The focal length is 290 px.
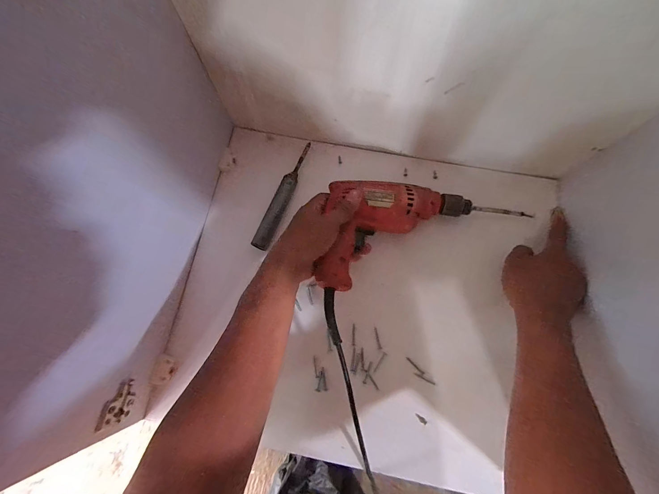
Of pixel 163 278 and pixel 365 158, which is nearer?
pixel 163 278

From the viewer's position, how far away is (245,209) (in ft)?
1.572

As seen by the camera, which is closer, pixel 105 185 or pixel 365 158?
pixel 105 185

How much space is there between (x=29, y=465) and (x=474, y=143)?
60.3cm

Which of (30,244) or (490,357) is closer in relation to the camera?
(30,244)

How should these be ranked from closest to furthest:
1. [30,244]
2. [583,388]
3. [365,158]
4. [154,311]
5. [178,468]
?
[30,244], [178,468], [583,388], [154,311], [365,158]

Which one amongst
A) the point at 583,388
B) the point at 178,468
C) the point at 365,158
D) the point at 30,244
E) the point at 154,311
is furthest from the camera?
the point at 365,158

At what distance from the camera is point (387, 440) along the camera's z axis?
15.32 inches

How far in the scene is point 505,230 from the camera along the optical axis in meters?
0.443

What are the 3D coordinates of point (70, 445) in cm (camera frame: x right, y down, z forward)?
(-24.9, 19.2, 28.4)

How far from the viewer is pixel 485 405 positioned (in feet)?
1.274

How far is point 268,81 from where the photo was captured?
41.2 cm

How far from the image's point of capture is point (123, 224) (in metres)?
0.292

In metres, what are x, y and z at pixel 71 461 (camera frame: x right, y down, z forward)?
(-0.462, 0.384, 0.527)

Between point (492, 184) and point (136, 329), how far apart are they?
54.1 centimetres

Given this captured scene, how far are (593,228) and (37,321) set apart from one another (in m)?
0.595

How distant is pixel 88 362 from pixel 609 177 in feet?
2.063

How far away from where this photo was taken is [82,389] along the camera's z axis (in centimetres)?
28.5

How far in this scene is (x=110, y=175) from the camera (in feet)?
0.844

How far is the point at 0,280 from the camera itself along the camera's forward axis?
174 millimetres

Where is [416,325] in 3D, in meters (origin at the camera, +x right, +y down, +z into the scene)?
(0.127, 0.115, 0.430)

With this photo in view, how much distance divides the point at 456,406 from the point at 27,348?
45.4 cm

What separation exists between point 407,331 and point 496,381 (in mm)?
129
